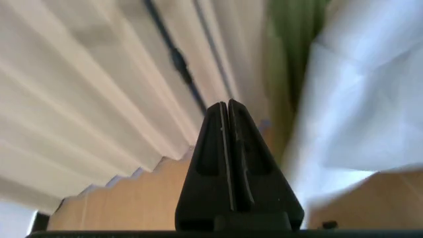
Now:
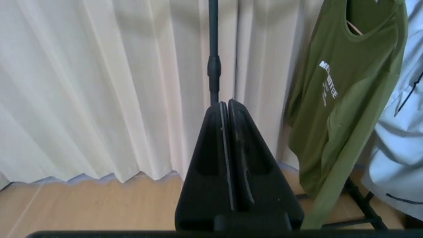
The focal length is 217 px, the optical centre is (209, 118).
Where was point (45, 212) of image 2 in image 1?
[99, 215]
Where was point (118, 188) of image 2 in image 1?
[149, 177]
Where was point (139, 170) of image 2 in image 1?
[162, 156]
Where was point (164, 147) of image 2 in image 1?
[174, 132]
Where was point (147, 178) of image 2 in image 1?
[171, 161]
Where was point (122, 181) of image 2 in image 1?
[150, 170]
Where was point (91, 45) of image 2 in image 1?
[65, 68]
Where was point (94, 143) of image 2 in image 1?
[111, 149]
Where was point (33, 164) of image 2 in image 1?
[72, 181]
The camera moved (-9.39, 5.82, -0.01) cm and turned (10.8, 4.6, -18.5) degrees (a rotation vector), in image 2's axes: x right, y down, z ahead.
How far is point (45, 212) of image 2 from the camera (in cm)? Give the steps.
In image 1: (99, 215)
Lens distortion: small
Without the rotation = (99, 215) rotated by (-10.8, -4.6, 18.5) degrees = (27, 224)
Shift in x = 27 - 45 = -18 px
Pixels from centre = 27 - 209 = -182 px
Depth = (focal length * move right - pixels from centre * move ahead) / shift = (217 * (-9.39) - (-182) * (-0.01)) / (-18) = (-2037.63 - 1.82) / (-18) = -2039.45 / (-18) = 113.3 cm
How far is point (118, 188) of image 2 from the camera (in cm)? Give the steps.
In image 1: (149, 177)
Lens distortion: small
Without the rotation = (149, 177) rotated by (-10.8, -4.6, 18.5) degrees = (101, 198)
Shift in x = 101 - 118 = -17 px
Pixels from centre = 101 - 209 = -108 px
Depth = (focal length * move right - pixels from centre * move ahead) / shift = (217 * (-9.39) - (-108) * (-0.01)) / (-17) = (-2037.63 - 1.08) / (-17) = -2038.71 / (-17) = 119.9 cm
